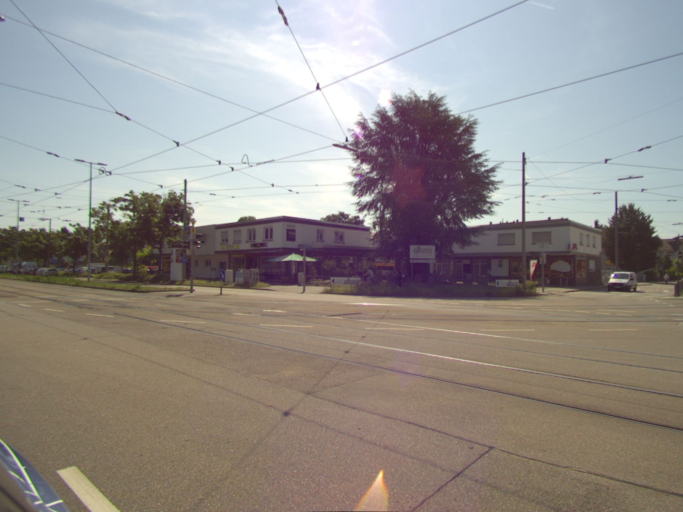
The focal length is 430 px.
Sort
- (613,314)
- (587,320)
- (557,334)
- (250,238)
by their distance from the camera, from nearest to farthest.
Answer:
1. (557,334)
2. (587,320)
3. (613,314)
4. (250,238)

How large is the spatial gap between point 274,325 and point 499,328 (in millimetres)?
6156

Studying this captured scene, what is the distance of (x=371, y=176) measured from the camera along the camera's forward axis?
4439cm

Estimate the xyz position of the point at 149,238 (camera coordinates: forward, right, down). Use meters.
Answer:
(50.30, -22.24, -1.97)

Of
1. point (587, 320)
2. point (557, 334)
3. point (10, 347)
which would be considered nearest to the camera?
point (10, 347)

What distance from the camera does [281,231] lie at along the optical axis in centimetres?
4521

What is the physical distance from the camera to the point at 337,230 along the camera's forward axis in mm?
50889

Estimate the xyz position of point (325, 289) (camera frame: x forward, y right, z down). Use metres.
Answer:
(35.56, -1.32, 2.72)

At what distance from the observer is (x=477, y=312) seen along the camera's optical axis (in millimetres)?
16020

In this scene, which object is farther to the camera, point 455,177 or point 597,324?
point 455,177

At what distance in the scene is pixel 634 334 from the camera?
10.2 m

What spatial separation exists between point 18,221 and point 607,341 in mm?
42186

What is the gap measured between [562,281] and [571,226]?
625cm

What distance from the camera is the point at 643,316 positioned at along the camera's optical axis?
15.2 meters

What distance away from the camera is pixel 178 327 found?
11.5m

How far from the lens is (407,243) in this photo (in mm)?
41310

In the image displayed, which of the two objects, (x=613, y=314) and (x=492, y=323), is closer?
(x=492, y=323)

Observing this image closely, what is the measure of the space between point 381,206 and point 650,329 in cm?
3376

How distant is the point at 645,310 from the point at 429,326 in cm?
1195

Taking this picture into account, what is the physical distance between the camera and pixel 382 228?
44838 millimetres

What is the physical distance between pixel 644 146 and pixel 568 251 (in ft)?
119

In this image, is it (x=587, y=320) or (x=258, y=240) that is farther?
(x=258, y=240)

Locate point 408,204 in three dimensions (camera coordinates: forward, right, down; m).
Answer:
(36.50, 5.80, -4.36)
